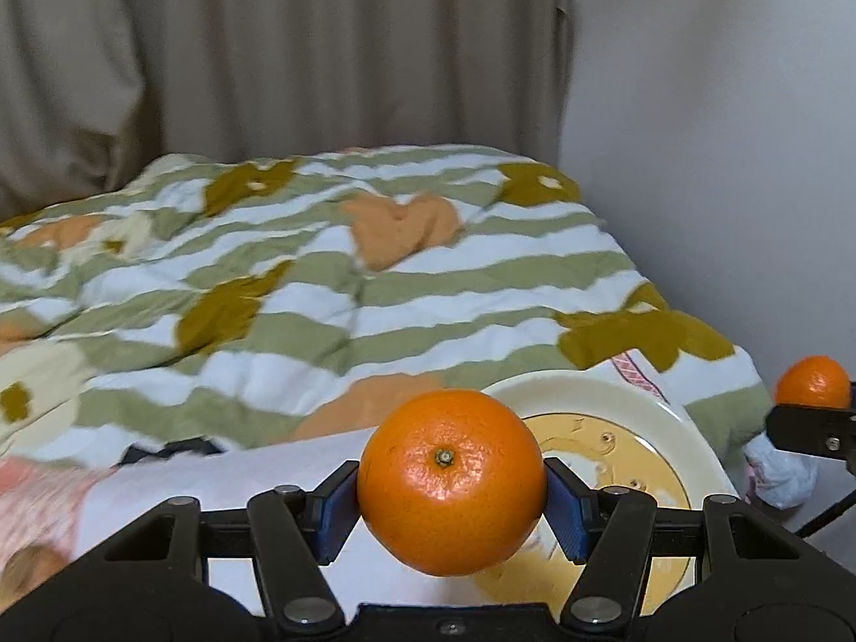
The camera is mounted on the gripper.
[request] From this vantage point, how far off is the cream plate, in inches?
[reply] 13.6 inches or so.
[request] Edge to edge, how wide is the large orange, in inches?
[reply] I'd put it at 2.1 inches.
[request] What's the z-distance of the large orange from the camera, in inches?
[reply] Around 4.9 inches.
